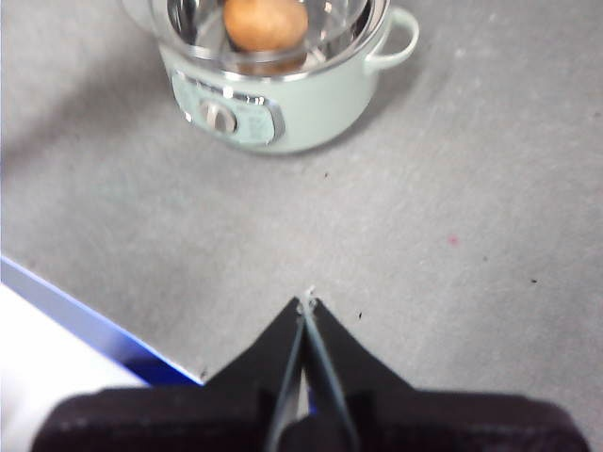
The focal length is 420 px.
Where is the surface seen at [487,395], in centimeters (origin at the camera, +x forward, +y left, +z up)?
(5.8, -2.4, -2.3)

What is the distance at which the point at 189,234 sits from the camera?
1.525 ft

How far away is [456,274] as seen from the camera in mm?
448

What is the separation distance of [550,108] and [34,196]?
621mm

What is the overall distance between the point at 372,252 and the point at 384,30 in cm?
22.4

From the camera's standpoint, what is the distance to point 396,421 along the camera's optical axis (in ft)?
0.17

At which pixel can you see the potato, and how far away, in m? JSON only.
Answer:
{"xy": [267, 24], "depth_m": 0.455}

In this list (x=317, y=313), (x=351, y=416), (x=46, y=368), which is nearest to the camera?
(x=351, y=416)

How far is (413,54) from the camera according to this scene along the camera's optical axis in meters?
0.56

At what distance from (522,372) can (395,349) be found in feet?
0.40

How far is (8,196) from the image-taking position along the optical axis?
1.569ft

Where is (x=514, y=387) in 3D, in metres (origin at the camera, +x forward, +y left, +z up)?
(0.405, -0.195, -0.155)

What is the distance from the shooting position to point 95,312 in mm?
430

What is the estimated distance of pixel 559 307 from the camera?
0.43 metres

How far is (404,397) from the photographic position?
5.7 cm

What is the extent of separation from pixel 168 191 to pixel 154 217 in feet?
0.11

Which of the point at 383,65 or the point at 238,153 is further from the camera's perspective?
the point at 238,153

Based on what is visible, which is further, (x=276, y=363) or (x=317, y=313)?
(x=317, y=313)
